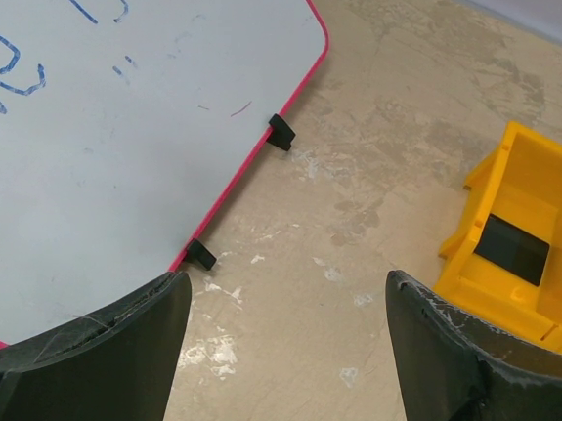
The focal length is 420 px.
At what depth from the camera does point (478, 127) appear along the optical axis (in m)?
0.485

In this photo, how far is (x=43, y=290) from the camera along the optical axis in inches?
11.89

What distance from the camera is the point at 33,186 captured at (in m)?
0.294

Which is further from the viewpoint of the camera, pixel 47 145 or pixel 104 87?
pixel 104 87

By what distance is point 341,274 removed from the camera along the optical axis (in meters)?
0.399

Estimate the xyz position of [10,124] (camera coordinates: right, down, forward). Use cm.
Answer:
(-17.6, -5.6, 28.3)

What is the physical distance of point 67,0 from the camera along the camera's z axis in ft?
0.981

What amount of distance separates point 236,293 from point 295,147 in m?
0.168

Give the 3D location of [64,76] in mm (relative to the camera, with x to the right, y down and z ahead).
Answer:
(-150, -93, 301)

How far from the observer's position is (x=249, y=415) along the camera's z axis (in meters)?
0.346

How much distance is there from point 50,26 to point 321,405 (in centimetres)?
35.1

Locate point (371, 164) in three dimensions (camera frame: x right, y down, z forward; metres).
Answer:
(0.099, -0.050, 0.452)

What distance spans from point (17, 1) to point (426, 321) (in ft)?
1.044

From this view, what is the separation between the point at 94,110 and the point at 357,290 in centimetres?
26.8

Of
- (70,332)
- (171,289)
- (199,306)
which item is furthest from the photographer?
(199,306)

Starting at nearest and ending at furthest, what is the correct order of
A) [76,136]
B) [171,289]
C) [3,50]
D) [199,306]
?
[171,289] < [3,50] < [76,136] < [199,306]

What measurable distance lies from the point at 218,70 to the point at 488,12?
0.435m

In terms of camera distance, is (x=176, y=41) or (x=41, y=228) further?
(x=176, y=41)

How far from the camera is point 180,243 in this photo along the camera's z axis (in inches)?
14.46

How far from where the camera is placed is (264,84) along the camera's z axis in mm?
415

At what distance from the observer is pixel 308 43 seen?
44.9 centimetres

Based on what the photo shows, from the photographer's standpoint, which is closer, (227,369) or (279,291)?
(227,369)

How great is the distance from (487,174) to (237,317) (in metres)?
0.281
